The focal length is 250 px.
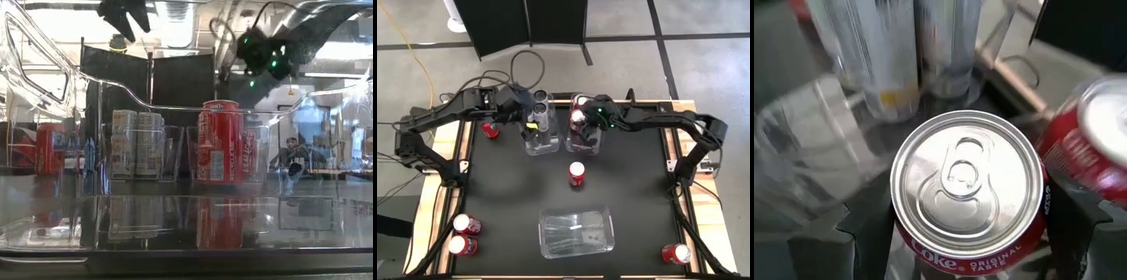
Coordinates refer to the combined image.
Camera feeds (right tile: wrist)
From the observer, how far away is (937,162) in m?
0.091

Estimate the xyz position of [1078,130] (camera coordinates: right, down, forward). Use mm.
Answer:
(64, -4, 119)

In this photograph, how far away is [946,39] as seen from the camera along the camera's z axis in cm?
21.9

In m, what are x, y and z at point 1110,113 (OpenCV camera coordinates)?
(0.080, -0.013, 0.120)

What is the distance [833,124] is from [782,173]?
69 mm

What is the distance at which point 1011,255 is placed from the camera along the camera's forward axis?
80 mm

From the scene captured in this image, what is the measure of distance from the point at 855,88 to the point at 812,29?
15.7cm

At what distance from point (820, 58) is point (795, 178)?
173 mm

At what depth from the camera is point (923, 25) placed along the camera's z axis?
209mm

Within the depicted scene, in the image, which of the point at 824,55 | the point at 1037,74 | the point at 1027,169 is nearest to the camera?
the point at 1027,169

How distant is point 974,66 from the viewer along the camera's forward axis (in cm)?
27.0

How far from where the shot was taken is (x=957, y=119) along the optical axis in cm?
9.8

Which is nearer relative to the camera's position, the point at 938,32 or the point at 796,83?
the point at 938,32

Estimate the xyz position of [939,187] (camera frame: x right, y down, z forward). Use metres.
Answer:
(0.000, 0.016, 0.086)

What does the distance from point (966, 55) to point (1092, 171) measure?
6.56 inches

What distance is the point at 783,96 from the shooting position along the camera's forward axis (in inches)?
11.41

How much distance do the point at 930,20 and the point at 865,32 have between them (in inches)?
2.23

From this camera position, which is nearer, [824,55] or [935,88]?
[935,88]

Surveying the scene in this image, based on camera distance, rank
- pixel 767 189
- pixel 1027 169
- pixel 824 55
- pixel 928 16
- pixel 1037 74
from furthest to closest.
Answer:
pixel 1037 74 > pixel 824 55 > pixel 767 189 > pixel 928 16 > pixel 1027 169

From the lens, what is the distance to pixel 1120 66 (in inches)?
57.06

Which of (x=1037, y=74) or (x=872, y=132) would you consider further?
(x=1037, y=74)

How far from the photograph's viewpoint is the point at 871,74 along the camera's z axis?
20.9 cm
